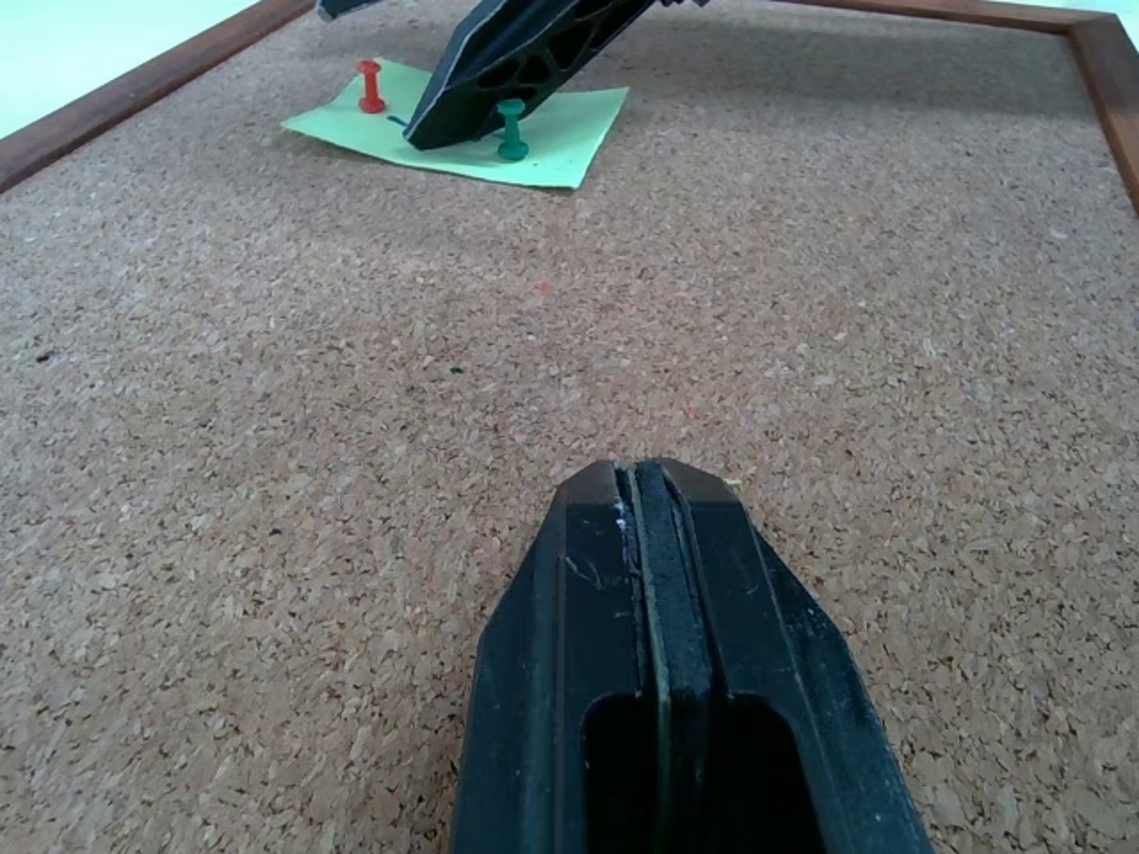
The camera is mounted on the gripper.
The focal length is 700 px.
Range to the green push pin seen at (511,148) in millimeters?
Approx. 180 mm
